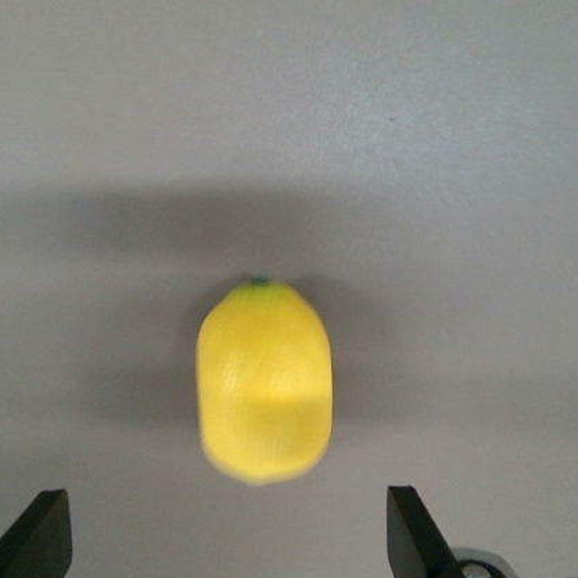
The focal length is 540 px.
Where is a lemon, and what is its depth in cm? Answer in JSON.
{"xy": [262, 347], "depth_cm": 20.9}
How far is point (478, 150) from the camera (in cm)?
23.8
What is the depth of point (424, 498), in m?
0.280
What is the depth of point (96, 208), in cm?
25.6
